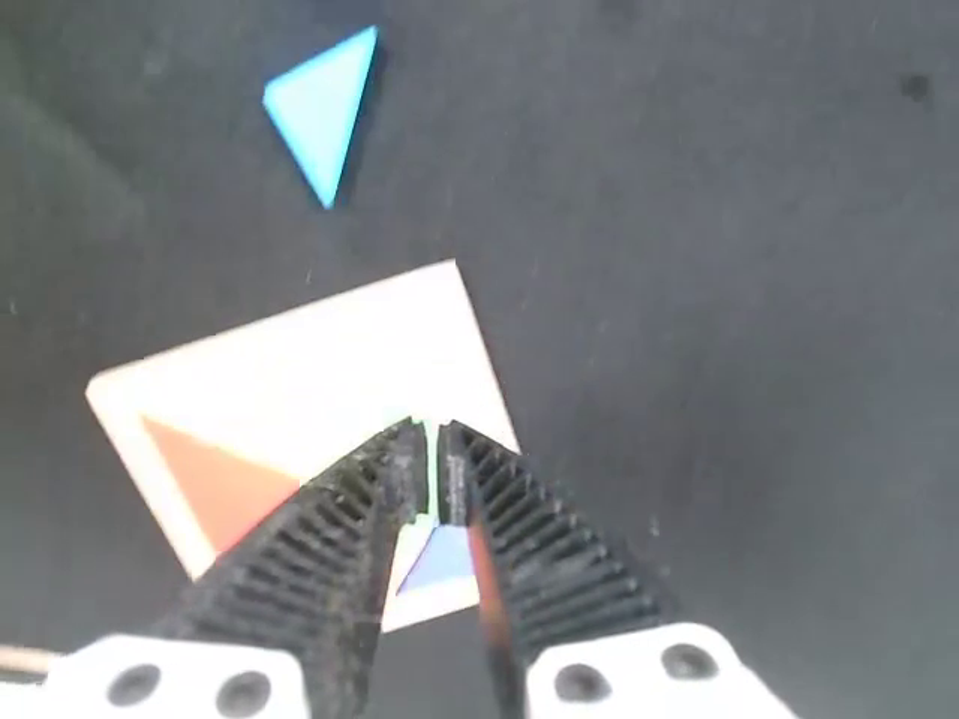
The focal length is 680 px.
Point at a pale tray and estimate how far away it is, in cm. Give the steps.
Position in the image: (346, 361)
Edge pixels: (133, 481), (481, 341)
Apparent span = √((481 - 133)² + (481 - 341)²) = 375 px
Physical span ≈ 12.9 cm
Distance = focal length × physical span / apparent span = 680 × 12.9 / 375 = 23.4 cm
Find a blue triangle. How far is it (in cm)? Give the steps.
Position in the image: (322, 110)
Edge pixels: (263, 94), (357, 119)
Apparent span = √((357 - 263)² + (119 - 94)²) = 97 px
Physical span ≈ 2.8 cm
Distance = focal length × physical span / apparent span = 680 × 2.8 / 97 = 19.6 cm
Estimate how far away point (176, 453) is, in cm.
23.4
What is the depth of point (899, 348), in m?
0.256
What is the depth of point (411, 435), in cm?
12.5
